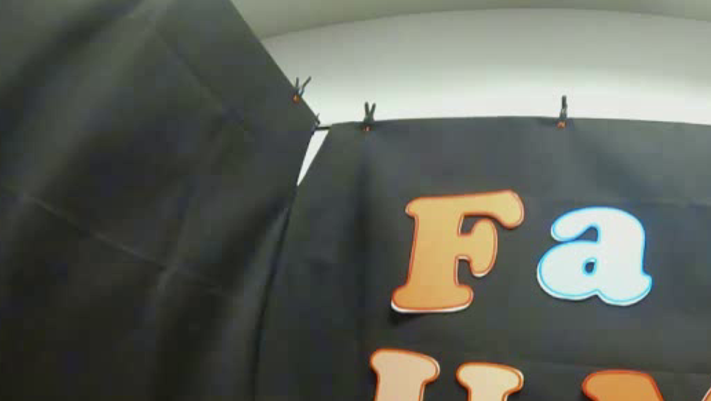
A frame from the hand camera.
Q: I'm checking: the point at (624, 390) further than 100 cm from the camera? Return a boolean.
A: False
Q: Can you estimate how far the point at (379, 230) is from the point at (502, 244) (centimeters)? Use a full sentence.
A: The distance from the point at (502, 244) to the point at (379, 230) is 26.7 cm.
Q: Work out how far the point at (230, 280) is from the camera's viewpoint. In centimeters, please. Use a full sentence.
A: By my estimate, the point at (230, 280) is 88.6 cm from the camera.
